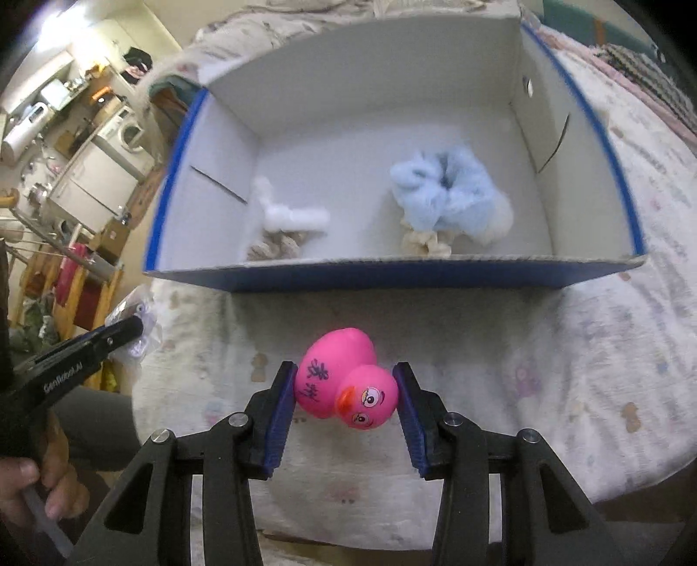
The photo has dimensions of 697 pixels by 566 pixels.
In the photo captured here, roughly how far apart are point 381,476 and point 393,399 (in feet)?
0.338

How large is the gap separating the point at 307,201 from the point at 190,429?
0.842 feet

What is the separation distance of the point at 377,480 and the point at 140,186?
10.019ft

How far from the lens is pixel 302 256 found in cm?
24.4

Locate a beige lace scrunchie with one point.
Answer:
[275, 250]

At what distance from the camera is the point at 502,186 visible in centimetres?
19.2

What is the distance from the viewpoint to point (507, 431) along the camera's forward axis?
0.142m

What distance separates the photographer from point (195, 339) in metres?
0.255

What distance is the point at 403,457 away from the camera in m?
0.159

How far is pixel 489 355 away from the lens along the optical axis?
0.169 m

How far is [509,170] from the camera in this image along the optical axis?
19.0 cm

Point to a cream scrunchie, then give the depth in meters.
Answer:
(425, 244), 0.180 meters

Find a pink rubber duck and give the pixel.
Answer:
[344, 385]

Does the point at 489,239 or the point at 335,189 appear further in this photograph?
the point at 335,189

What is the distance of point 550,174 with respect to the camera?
153 millimetres

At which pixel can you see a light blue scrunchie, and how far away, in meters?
(449,196), 0.157 meters

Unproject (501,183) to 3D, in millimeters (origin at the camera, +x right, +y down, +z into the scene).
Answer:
(137, -105, 192)

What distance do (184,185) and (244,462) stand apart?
0.801 feet

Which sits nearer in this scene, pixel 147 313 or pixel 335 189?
pixel 147 313

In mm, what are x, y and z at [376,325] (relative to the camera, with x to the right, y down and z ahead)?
(22, 17, 203)

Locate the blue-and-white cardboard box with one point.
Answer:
(392, 272)

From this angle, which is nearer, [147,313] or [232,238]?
[147,313]
